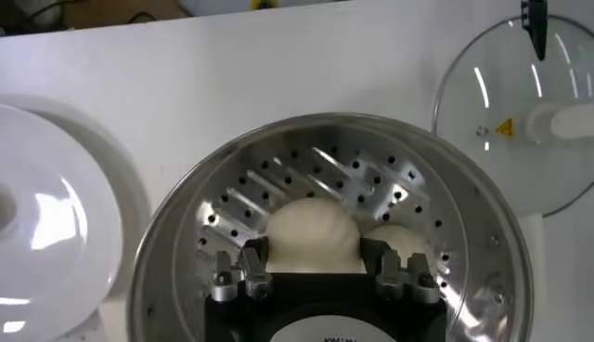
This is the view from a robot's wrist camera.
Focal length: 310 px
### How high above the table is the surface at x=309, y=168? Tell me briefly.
It's 5.9 in up.

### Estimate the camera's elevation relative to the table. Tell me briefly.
It's 16.6 in up.

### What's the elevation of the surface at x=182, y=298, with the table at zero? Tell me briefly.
It's 6.1 in up.

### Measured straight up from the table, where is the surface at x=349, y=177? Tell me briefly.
Its height is 5.9 in.

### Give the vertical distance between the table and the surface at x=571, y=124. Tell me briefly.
It's 2.6 in up.

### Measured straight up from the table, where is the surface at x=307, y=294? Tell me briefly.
It's 12.0 in up.

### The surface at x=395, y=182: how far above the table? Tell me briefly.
Its height is 5.9 in.

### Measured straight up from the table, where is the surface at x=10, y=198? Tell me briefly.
Its height is 0.0 in.

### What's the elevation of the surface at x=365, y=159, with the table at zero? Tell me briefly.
Its height is 5.9 in.

